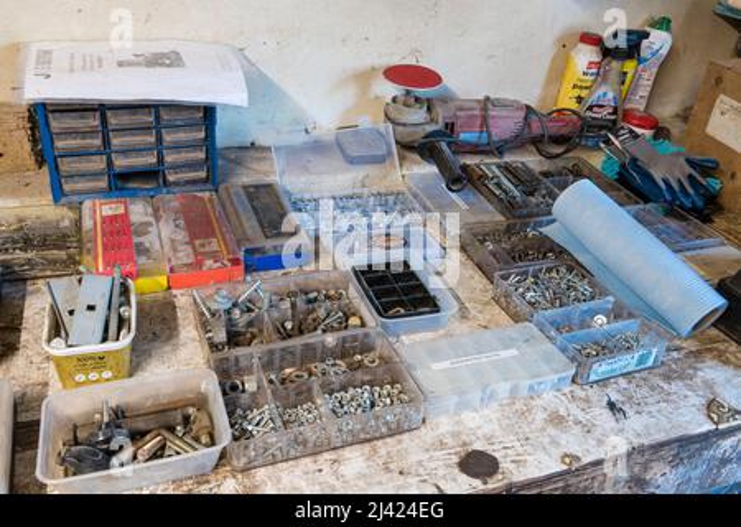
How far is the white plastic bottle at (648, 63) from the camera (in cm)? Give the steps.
Edges: (664, 15), (634, 109)
True size ≈ 23.4 cm
Apparent size = √((664 − 634)² + (109 − 15)²) = 99 px
Focal length ≈ 680 px
Depth = focal length × true size ÷ apparent size = 680 × 23.4 ÷ 99 = 160.7 cm
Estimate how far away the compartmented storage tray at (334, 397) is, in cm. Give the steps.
Edges: (229, 424), (419, 385)
True size ≈ 25.6 cm
Apparent size = √((419 − 229)² + (424 − 385)²) = 194 px
Depth = focal length × true size ÷ apparent size = 680 × 25.6 ÷ 194 = 89.7 cm
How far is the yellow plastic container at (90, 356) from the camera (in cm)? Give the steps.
Edges: (124, 279), (124, 378)
True size ≈ 12.6 cm
Apparent size = 378 − 279 = 99 px
Depth = focal length × true size ÷ apparent size = 680 × 12.6 ÷ 99 = 86.5 cm
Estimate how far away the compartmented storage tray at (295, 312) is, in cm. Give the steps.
Edges: (197, 321), (358, 294)
True size ≈ 24.7 cm
Apparent size = √((358 − 197)² + (321 − 294)²) = 163 px
Depth = focal length × true size ÷ apparent size = 680 × 24.7 ÷ 163 = 103.0 cm
